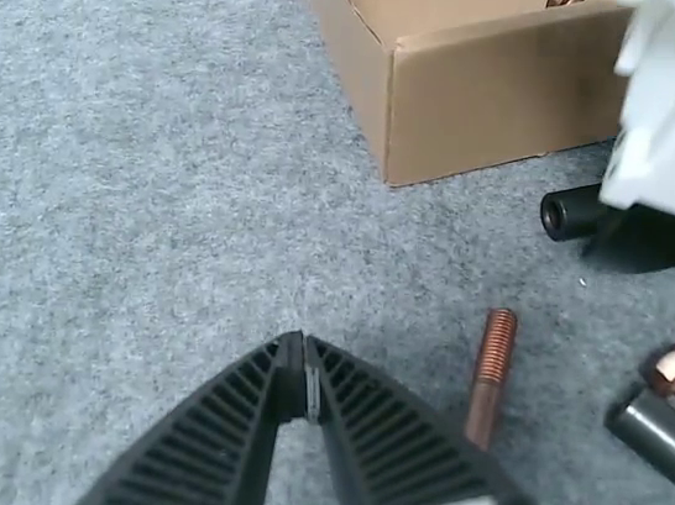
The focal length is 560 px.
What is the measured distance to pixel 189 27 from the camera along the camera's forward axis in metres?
0.288

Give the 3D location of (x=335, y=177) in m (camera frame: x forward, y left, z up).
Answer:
(0.231, 0.001, 0.031)

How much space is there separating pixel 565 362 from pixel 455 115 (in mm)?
93

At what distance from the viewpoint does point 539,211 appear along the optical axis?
219mm

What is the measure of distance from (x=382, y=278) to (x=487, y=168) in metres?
0.069

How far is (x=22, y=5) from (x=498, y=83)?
26.4 cm

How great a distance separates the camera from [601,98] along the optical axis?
21.2 centimetres

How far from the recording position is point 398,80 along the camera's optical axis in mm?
180

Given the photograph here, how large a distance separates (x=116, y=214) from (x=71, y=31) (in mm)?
129

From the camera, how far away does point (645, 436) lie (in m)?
0.159

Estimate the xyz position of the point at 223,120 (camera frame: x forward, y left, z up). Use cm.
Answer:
(25.1, 5.1, 5.9)

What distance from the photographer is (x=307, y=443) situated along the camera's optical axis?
174 millimetres

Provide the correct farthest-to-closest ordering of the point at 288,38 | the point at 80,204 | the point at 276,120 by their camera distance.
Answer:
the point at 288,38
the point at 276,120
the point at 80,204

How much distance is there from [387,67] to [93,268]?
129mm

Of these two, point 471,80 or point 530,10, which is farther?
point 530,10

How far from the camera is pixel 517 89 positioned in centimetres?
19.7

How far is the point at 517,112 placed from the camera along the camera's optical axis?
207 millimetres

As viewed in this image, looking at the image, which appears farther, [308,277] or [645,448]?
[308,277]

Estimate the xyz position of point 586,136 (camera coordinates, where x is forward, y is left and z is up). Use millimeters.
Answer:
(230, -102, 48)

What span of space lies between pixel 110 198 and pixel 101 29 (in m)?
0.116

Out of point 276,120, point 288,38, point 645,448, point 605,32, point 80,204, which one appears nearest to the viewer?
point 645,448

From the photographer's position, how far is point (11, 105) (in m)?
0.260

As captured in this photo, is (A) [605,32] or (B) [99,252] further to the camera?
(B) [99,252]
